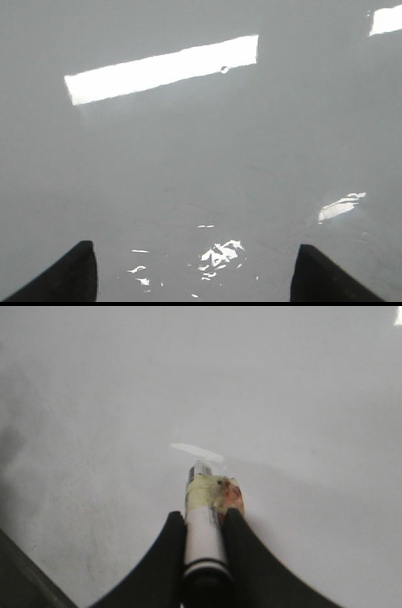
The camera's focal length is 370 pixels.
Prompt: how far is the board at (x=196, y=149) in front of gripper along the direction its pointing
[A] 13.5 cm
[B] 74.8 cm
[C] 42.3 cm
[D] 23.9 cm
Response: A

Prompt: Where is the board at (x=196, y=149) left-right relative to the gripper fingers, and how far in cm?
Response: 0.3 cm to the right.

